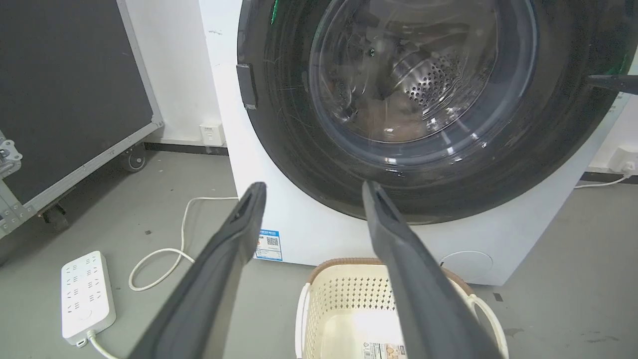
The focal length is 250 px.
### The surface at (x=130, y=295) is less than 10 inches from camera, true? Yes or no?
No

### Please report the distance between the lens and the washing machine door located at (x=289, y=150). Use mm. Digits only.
398

